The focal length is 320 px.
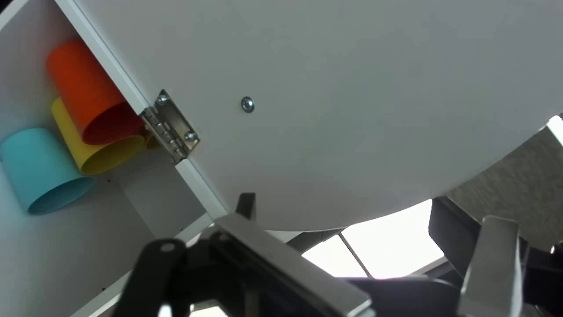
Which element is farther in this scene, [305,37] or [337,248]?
[337,248]

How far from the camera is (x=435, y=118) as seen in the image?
139 mm

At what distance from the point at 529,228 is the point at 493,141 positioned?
93.75 inches

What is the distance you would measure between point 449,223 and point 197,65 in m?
0.16

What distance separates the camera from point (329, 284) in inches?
3.20

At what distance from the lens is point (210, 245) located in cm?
10.8

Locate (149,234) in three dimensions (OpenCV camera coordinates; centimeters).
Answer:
(-21.0, 11.8, 50.8)

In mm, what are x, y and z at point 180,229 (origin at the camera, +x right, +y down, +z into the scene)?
(-158, 107, 498)

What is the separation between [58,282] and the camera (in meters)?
0.35

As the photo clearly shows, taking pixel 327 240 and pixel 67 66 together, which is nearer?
pixel 67 66

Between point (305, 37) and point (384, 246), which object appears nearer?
point (305, 37)

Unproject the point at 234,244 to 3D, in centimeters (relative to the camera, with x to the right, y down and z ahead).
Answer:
(-1.6, 2.8, 10.6)

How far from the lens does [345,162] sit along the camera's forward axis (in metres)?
0.17

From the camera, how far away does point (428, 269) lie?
131.70 inches

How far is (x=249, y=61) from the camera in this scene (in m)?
0.18

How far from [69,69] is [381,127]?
0.28m

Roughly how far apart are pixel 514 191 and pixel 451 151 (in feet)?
7.50

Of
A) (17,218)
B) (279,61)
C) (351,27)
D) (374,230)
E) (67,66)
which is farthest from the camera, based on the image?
(374,230)

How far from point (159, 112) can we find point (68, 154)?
22.1cm

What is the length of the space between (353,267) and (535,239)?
73.85 inches

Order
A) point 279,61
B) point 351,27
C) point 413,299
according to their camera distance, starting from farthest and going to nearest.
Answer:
1. point 279,61
2. point 351,27
3. point 413,299

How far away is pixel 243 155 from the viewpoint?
20.0 cm

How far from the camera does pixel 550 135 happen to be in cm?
189.3
